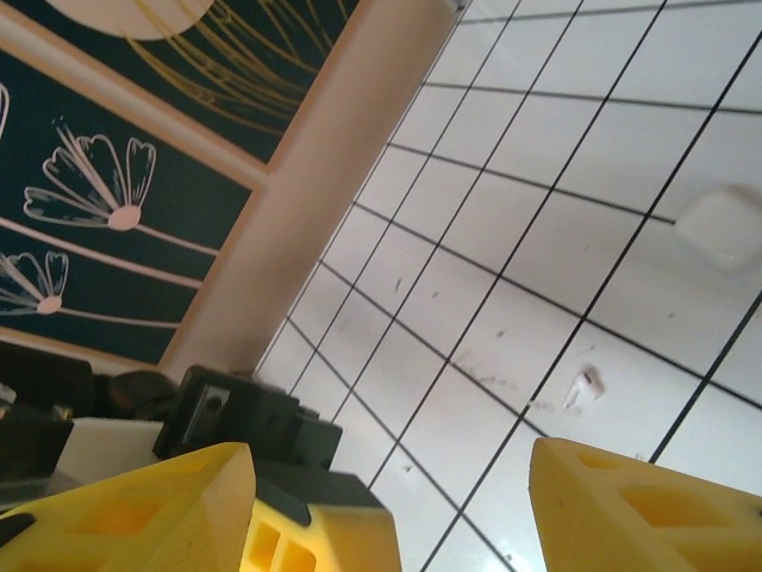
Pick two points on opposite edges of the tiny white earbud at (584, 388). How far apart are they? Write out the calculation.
Physical size ≈ 3.8 cm
Endpoints: (565, 408), (599, 374)
Size in the image = √((599 − 565)² + (408 − 374)²) = 48 px
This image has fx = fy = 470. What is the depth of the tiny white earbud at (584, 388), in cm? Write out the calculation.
Depth = focal length × physical size ÷ size in the image = 470 × 3.8 ÷ 48 = 37.2 cm
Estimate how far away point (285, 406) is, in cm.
18.1
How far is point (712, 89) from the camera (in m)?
0.39
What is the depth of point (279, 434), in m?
0.18
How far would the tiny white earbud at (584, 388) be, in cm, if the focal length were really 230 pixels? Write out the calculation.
Depth = focal length × physical size ÷ size in the image = 230 × 3.8 ÷ 48 = 18.2 cm
